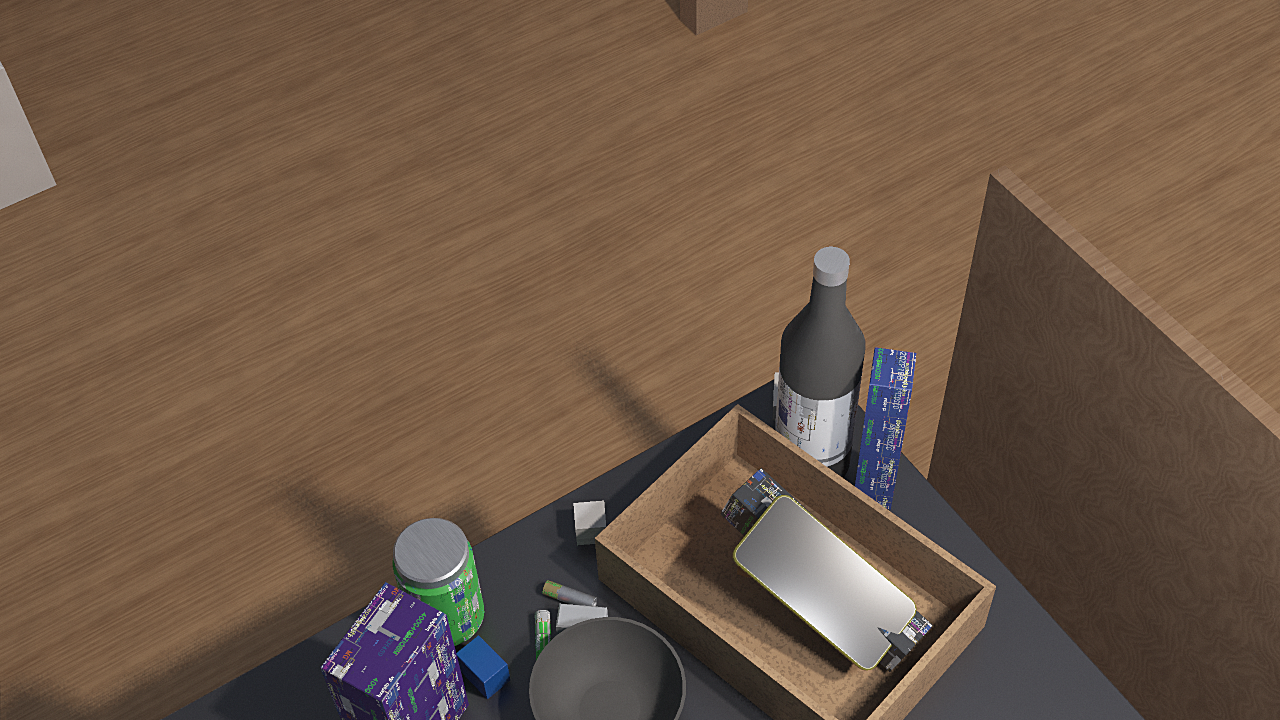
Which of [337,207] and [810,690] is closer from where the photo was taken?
[810,690]

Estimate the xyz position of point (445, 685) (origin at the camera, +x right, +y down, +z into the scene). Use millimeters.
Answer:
(-167, 279, 1410)

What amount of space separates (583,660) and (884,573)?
296 millimetres

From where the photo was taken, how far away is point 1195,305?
2.925 meters

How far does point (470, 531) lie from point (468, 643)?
120.5cm

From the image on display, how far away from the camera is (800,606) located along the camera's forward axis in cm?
144.3

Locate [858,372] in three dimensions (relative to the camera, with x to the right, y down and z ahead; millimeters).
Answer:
(197, 11, 1485)

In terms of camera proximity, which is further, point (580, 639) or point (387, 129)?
point (387, 129)

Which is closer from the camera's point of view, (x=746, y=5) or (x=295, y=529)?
(x=295, y=529)

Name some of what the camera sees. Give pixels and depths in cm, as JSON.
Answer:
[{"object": "phone", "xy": [824, 582], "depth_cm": 145.0}, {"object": "battery", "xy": [568, 594], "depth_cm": 153.2}]

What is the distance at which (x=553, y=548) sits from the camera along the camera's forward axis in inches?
62.16

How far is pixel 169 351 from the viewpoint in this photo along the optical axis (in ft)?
9.592

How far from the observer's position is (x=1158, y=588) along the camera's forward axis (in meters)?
1.767

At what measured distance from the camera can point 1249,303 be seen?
9.596 feet

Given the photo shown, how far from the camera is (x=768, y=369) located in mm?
2865

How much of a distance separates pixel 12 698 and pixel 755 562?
1.551 meters

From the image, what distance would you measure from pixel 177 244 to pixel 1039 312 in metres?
1.874

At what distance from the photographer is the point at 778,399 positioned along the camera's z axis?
5.069 feet
